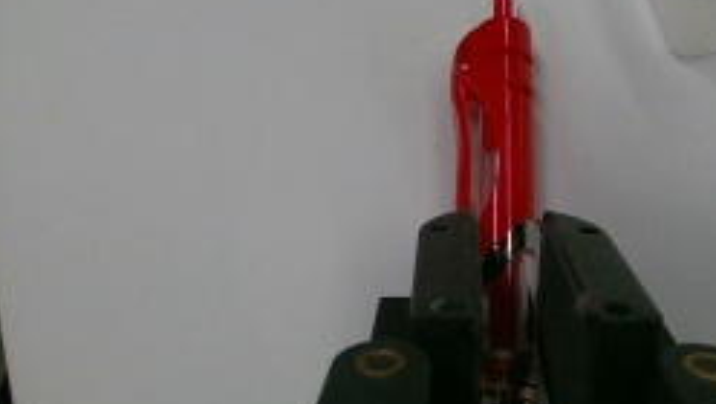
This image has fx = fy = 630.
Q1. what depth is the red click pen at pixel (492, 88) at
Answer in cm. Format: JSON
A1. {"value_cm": 9.6}

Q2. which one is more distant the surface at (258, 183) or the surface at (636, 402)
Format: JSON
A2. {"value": "surface at (258, 183)"}

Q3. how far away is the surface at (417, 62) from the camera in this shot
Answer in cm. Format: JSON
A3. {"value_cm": 13.7}

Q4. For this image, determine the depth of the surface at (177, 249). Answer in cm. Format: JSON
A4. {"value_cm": 13.3}

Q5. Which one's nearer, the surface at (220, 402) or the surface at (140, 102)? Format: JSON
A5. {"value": "surface at (220, 402)"}

